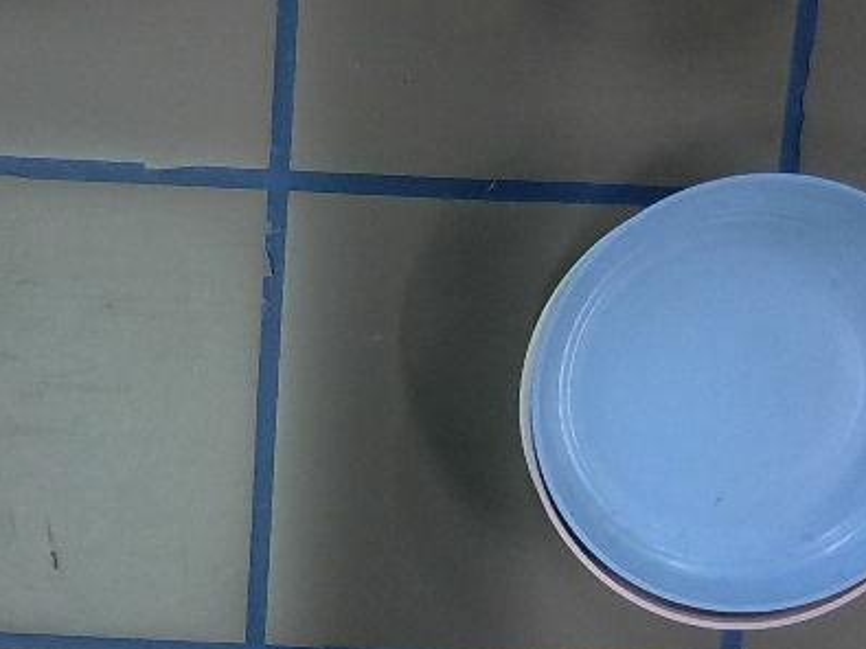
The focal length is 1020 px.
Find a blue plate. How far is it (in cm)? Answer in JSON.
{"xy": [757, 358], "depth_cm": 49.0}
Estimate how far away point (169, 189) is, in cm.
49.0
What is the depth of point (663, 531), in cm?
49.3
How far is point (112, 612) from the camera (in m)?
0.52
